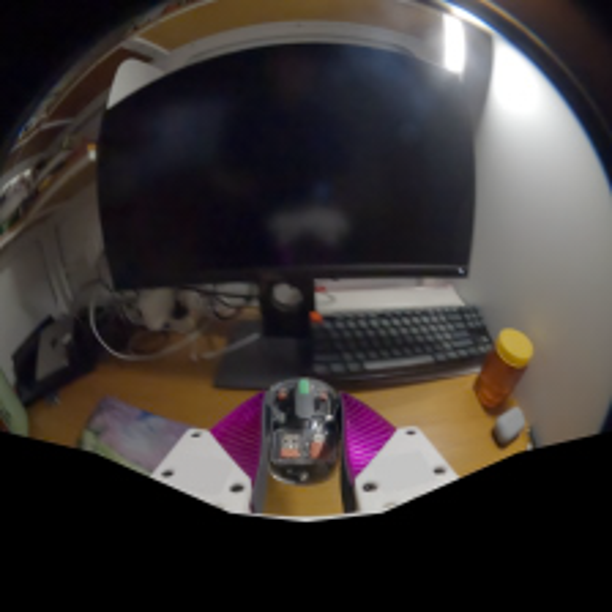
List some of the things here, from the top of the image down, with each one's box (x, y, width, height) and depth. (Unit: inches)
black computer monitor: [98, 44, 377, 254], 9.2 in
black keyboard: [311, 306, 181, 79], 14.2 in

